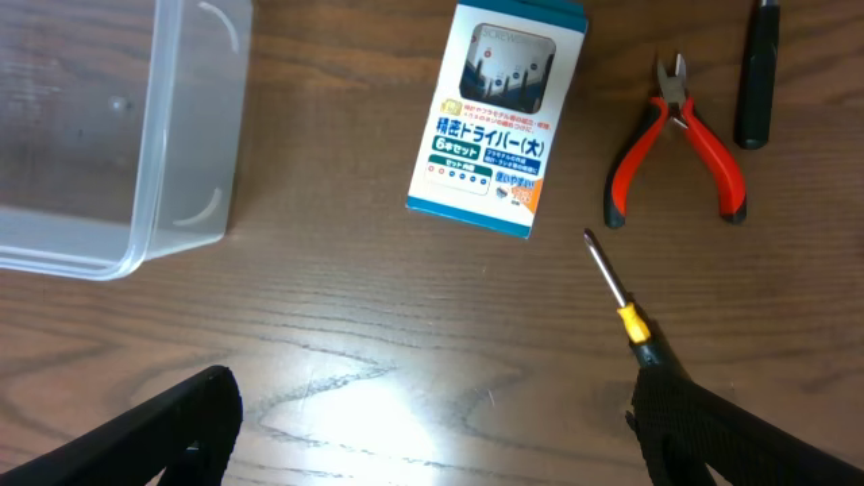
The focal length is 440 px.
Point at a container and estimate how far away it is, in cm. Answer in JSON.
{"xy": [124, 68], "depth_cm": 28.8}
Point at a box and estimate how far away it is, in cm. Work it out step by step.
Pixel: (515, 45)
Edge pixels: (436, 91), (557, 123)
Apparent size = √((557 − 436)² + (123 − 91)²) = 125 px
Actual size ≈ 7.3 cm
Depth = focal length × actual size / apparent size = 440 × 7.3 / 125 = 25.7 cm
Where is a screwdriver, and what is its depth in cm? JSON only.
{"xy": [652, 351], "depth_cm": 26.7}
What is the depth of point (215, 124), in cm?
25.3
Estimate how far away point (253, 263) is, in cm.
29.0
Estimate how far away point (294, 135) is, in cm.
28.4
